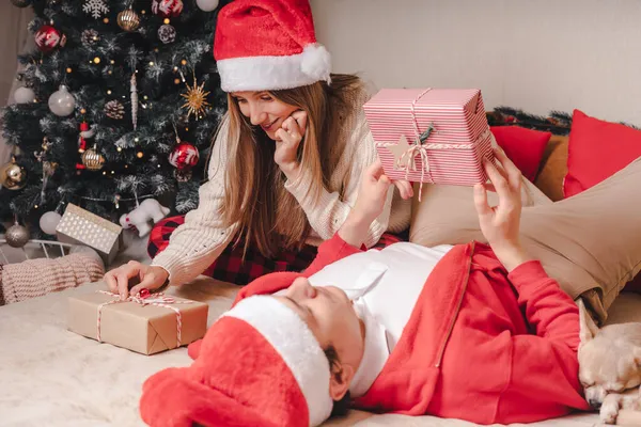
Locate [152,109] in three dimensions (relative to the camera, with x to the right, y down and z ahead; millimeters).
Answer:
(-694, -430, 2979)

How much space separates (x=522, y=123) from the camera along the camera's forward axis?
2555 millimetres

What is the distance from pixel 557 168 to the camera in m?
2.36

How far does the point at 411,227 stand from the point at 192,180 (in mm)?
1311

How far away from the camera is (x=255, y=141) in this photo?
2.05 m

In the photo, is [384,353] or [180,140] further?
[180,140]

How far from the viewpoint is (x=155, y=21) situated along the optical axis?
2.97 meters

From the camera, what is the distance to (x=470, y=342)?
1.19 m

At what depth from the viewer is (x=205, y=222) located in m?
2.06

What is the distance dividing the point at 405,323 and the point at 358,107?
39.7 inches

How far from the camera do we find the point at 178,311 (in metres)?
1.57

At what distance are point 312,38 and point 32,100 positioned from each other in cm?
166

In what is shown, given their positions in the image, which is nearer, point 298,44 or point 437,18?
point 298,44

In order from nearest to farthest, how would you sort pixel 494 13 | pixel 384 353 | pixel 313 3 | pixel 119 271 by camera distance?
pixel 384 353
pixel 119 271
pixel 494 13
pixel 313 3

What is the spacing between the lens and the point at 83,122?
3004 millimetres

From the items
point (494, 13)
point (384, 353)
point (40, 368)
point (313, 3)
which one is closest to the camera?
point (384, 353)

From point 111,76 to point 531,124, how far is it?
1690 millimetres

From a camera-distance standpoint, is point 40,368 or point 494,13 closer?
point 40,368

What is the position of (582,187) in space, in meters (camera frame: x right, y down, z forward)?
(0.80, -0.08, 2.20)

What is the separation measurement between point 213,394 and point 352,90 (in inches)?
53.2

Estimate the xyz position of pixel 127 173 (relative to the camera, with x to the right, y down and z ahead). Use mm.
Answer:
(-844, -175, 3160)

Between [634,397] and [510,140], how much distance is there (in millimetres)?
1298

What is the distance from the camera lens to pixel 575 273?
156 cm
